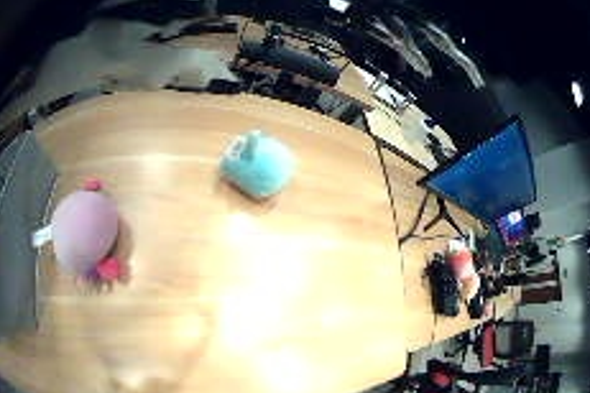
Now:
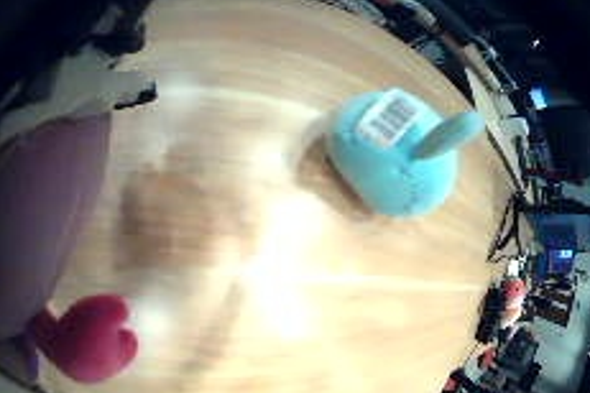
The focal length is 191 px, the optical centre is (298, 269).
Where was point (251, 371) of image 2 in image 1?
[193, 300]
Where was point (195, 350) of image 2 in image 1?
[159, 283]
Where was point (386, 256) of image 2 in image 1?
[278, 226]
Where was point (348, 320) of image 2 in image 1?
[257, 265]
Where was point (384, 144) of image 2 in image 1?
[236, 160]
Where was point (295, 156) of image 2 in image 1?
[214, 182]
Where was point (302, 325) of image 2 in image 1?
[225, 267]
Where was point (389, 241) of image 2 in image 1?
[277, 217]
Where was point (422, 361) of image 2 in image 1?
[352, 315]
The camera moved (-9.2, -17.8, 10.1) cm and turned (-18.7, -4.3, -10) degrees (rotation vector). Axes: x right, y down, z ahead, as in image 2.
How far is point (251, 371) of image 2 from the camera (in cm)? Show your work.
In image 1: (193, 300)
Lens distortion: too large to triangulate
Depth by eye: about 18.4 cm
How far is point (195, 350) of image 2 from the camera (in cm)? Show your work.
In image 1: (159, 283)
Lens distortion: too large to triangulate
Depth by eye: about 16.1 cm
